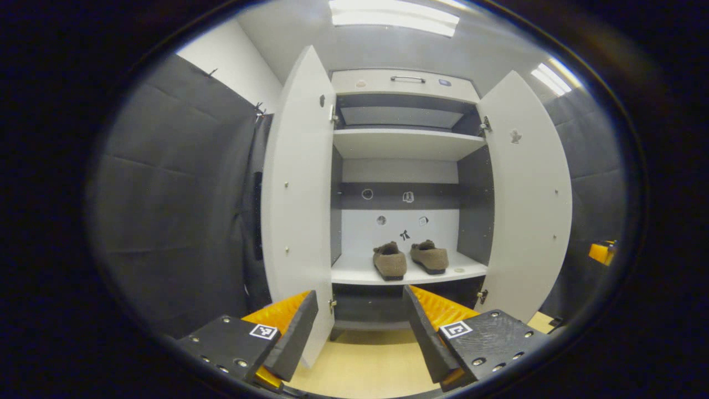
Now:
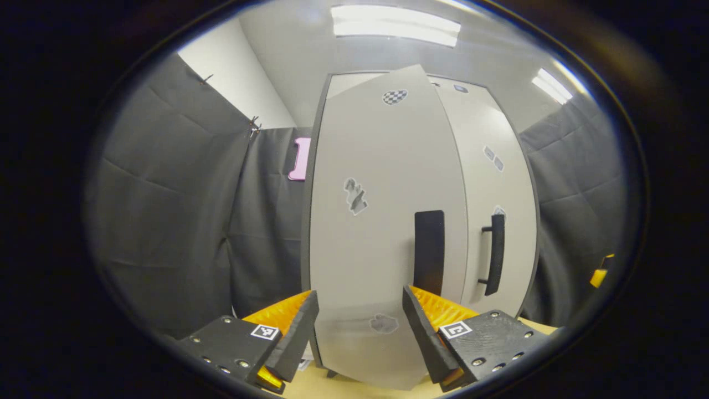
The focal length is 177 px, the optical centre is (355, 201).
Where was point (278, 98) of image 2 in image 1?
[279, 82]
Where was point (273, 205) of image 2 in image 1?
hidden
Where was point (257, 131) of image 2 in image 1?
[262, 115]
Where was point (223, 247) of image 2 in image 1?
[236, 223]
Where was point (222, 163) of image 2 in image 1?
[232, 146]
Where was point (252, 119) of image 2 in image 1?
[257, 105]
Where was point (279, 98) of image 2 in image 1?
[280, 82]
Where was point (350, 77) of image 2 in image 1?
[349, 73]
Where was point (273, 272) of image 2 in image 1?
hidden
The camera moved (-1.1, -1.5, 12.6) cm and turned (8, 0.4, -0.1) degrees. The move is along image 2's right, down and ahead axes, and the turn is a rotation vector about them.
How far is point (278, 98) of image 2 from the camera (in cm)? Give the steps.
In image 1: (279, 82)
Lens distortion: too large to triangulate
Depth ≈ 197.3 cm
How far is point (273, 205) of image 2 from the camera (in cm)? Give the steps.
In image 1: hidden, so can't triangulate
Depth ≈ 94.4 cm
